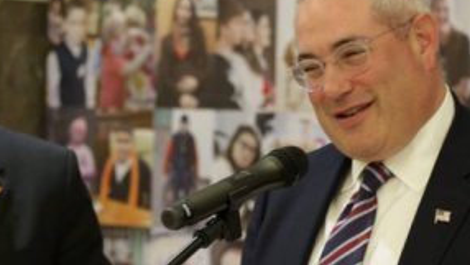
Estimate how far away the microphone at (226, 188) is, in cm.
273.8
